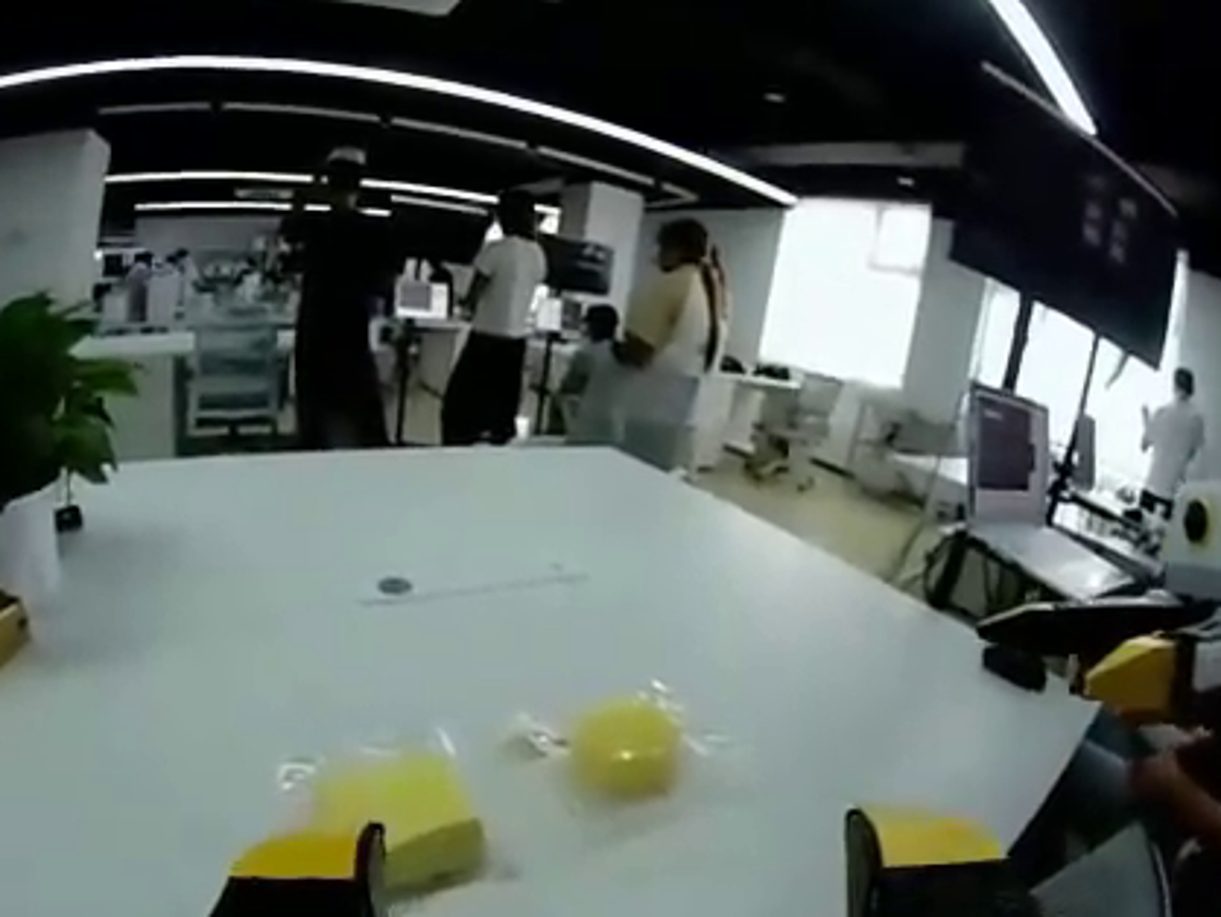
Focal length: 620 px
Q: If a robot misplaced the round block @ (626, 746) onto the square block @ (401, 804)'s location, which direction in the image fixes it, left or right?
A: Right.
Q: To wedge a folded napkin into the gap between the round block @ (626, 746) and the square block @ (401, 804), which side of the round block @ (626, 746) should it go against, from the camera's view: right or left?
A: Left.
